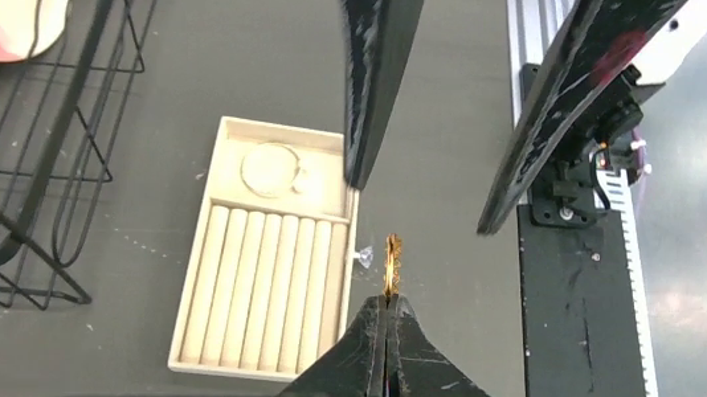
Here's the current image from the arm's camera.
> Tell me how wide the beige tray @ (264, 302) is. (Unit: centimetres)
About 13.5 centimetres across.
